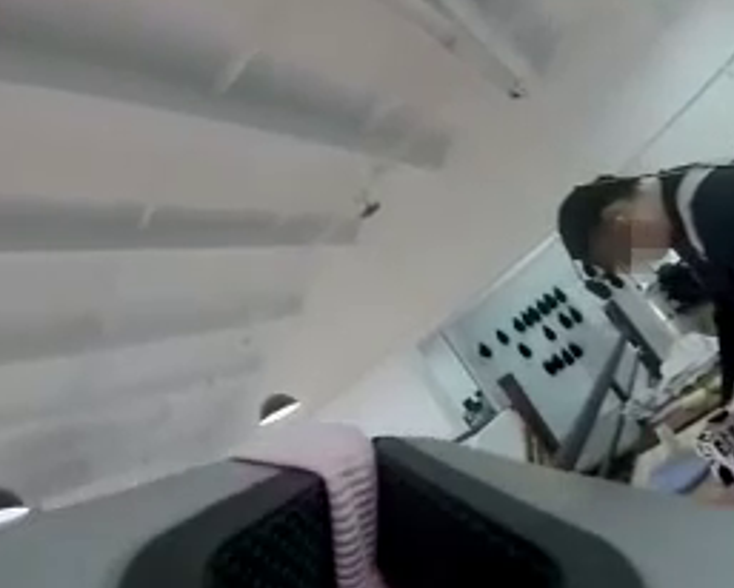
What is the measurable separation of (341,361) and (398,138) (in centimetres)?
337.3

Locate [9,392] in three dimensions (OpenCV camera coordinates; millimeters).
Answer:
(-4092, 1265, 4171)

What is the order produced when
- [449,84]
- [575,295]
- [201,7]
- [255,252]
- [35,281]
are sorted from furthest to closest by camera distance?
[575,295]
[255,252]
[449,84]
[35,281]
[201,7]

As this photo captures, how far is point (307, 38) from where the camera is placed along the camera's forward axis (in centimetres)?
264.9

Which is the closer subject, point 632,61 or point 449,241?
point 632,61

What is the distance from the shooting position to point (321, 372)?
653.2 cm

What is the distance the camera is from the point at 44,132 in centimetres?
227.1

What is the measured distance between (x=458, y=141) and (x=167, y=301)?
3863mm

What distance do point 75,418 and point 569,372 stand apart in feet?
23.139

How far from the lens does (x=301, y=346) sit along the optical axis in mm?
6650

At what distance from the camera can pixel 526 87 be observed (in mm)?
4046

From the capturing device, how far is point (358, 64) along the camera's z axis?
10.224 feet

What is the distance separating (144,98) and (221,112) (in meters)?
0.558

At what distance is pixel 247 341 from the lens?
20.113 feet

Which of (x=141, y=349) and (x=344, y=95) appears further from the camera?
(x=141, y=349)

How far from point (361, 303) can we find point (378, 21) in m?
3.832

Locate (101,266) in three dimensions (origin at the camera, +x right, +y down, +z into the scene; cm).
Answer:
(-247.4, -19.9, 365.2)

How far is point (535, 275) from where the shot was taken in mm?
6280

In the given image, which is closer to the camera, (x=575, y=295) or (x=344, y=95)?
(x=344, y=95)

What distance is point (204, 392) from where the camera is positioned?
6622 millimetres

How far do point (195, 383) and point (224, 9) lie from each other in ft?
17.898

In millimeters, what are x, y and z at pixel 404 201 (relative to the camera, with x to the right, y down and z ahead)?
(468, -1161, 5282)

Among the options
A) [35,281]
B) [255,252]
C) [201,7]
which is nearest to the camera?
[201,7]
